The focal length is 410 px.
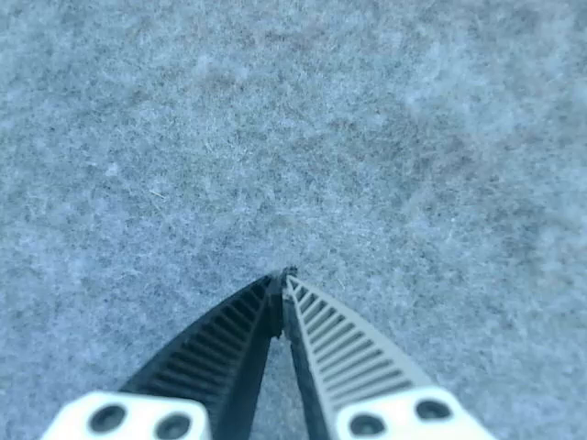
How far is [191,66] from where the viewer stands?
0.481 ft

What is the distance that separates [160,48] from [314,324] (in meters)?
0.113

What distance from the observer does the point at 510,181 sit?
0.417 ft

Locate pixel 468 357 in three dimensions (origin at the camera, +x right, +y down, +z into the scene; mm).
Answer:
(53, 42, 126)

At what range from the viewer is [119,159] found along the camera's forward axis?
0.148 m

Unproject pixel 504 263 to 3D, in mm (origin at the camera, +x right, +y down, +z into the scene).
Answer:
(64, 13, 126)

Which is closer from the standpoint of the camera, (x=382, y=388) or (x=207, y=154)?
(x=382, y=388)

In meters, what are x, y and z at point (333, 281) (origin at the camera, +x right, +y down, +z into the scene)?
(0.013, 0.020, 0.133)

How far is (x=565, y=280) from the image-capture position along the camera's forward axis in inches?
4.84

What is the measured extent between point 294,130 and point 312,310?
0.202 feet

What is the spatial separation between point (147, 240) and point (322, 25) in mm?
94

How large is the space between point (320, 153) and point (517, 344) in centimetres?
8.3

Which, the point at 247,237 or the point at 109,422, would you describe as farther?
the point at 247,237

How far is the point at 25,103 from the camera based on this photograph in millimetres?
157

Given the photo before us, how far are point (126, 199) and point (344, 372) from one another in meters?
0.099

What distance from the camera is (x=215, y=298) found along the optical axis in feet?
0.455

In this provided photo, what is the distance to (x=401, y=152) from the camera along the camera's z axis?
133mm

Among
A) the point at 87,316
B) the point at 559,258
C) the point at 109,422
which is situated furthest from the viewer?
the point at 87,316

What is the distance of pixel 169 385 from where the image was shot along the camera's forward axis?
0.277ft

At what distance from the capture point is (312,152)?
13.7 cm

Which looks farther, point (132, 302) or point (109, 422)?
point (132, 302)

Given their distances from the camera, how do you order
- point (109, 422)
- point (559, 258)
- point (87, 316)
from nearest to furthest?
point (109, 422)
point (559, 258)
point (87, 316)

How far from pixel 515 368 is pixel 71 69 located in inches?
7.17
